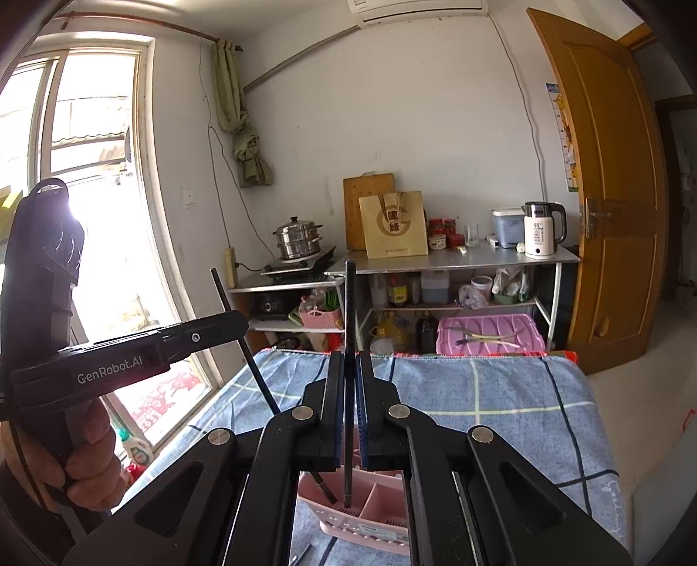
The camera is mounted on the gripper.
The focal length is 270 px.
What depth does the camera see the caddy @ (384, 496) at (cm)? No need to be exact.
22 cm.
What depth does the camera see the blue checked cloth @ (501, 392) at (cm)? No need to be exact.
40 cm.
What depth does the camera see the spot at (285, 363) at (cm)? No need to be exact.
62 cm.
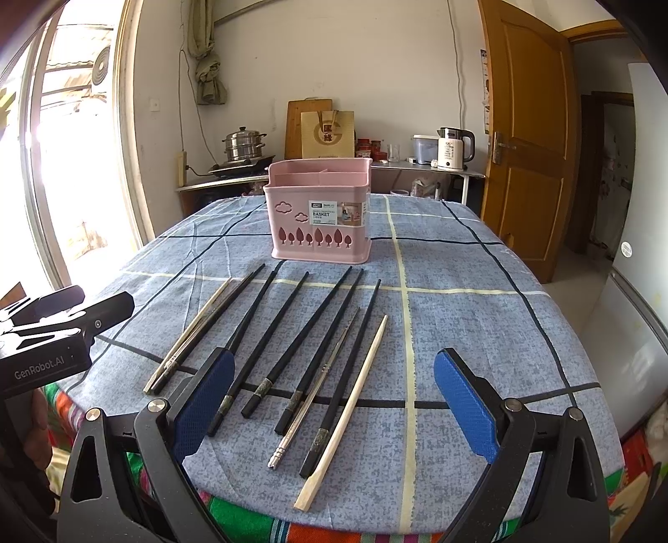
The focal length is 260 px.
What depth does the camera see the spot at (150, 132) at (cm)? No need to be exact.
102 cm.
What depth does the camera see the spot at (349, 71) at (cm)? No need to be exact.
129 cm.
What depth does the camera see the spot at (235, 244) at (cm)? No need to be exact.
44 cm.
